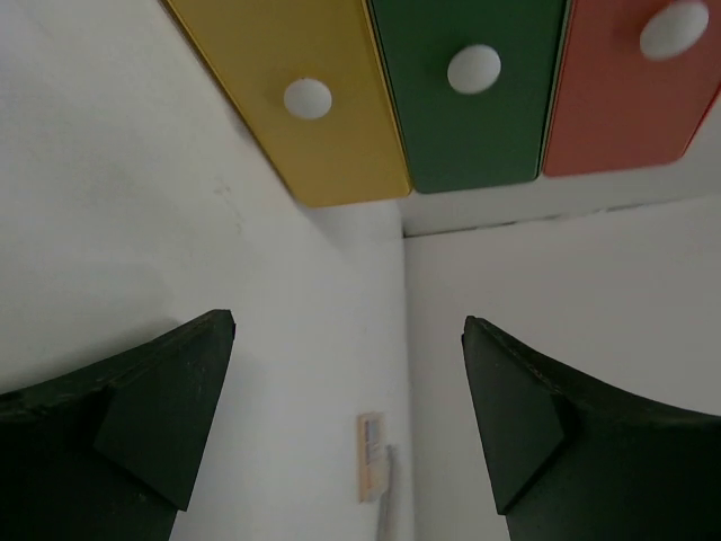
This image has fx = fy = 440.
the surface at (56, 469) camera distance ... 7 cm
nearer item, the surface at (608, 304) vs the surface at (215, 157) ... the surface at (215, 157)
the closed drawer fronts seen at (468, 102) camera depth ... 21 cm
